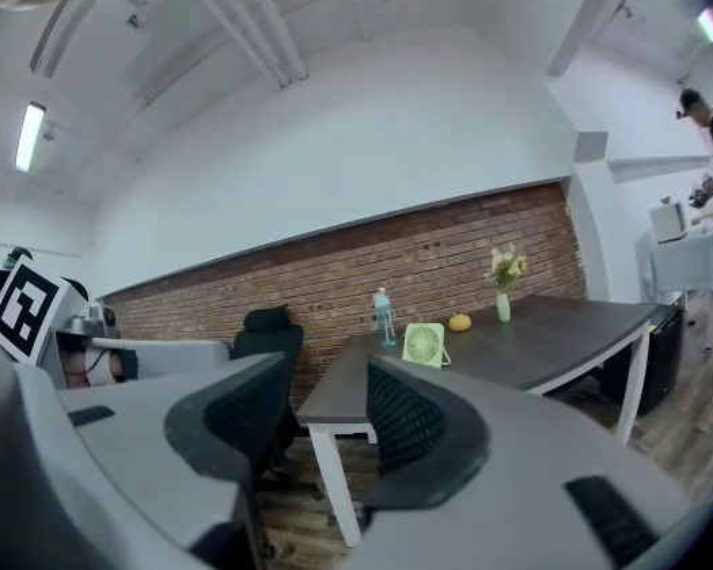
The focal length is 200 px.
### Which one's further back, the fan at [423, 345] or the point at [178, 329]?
point at [178, 329]

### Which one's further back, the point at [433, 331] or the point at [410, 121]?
point at [410, 121]

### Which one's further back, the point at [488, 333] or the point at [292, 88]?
point at [292, 88]

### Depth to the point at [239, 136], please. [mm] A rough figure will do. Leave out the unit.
1243

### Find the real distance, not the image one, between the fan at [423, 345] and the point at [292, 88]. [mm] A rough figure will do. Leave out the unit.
1980

